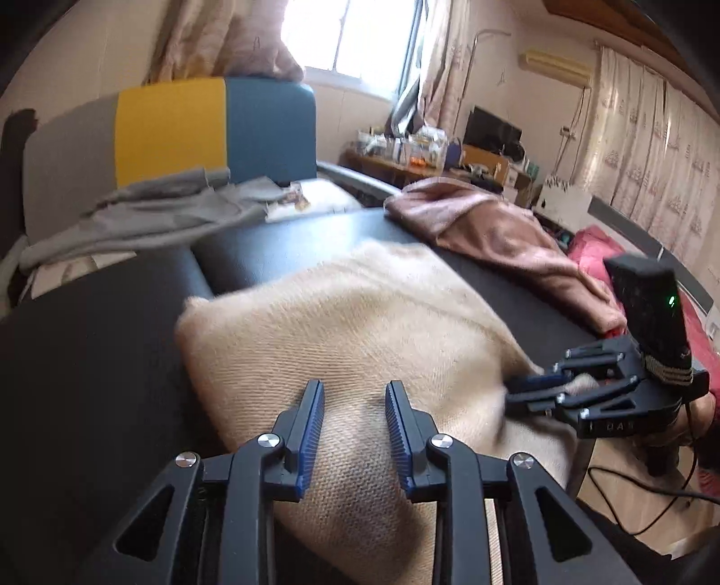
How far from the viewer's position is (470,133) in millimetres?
1862

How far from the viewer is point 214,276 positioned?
0.311 m

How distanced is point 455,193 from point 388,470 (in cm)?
54.5

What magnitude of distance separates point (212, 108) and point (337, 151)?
0.784 m

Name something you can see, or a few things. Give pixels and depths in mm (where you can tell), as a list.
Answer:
- beige knit sweater [360, 306]: 169 mm
- black table [90, 360]
- brown garment [494, 235]: 451 mm
- grey garment [157, 211]: 547 mm

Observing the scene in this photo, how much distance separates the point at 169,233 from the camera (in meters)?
0.532

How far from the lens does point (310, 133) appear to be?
0.902 metres

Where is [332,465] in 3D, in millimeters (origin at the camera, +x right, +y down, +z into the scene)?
(-9, 62, 101)

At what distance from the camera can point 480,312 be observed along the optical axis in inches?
8.29

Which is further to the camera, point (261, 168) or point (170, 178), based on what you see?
point (261, 168)

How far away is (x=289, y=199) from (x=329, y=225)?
37.6 centimetres

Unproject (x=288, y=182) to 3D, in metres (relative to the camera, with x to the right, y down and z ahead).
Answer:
(-0.208, -0.418, 0.800)

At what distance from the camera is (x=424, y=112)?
1317mm

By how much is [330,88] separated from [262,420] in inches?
59.28

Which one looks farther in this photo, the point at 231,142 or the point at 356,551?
the point at 231,142

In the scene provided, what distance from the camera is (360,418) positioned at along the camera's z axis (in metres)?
0.120

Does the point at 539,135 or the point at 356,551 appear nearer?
the point at 356,551

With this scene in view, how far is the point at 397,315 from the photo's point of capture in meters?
0.177
